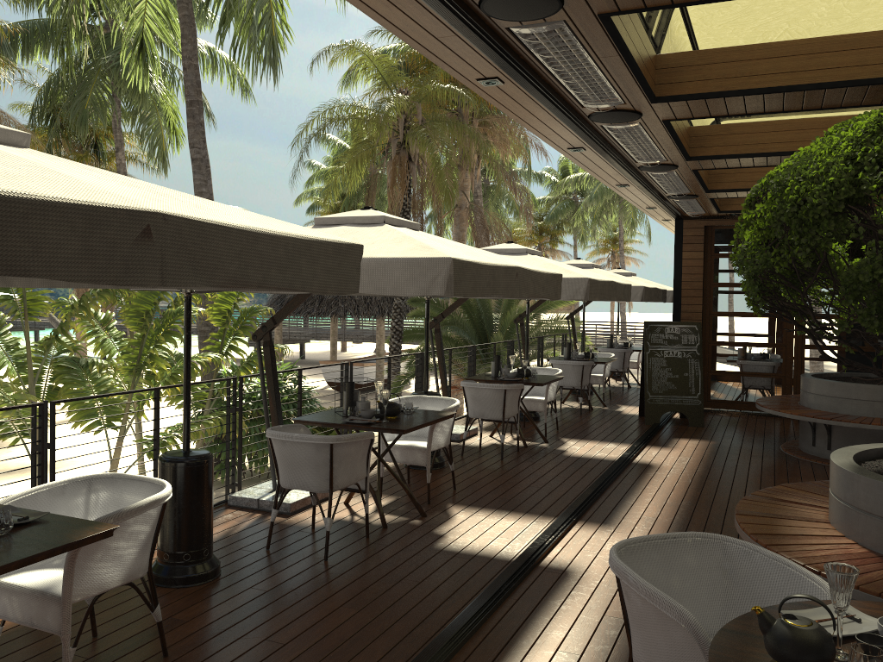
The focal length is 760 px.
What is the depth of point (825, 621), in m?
2.113
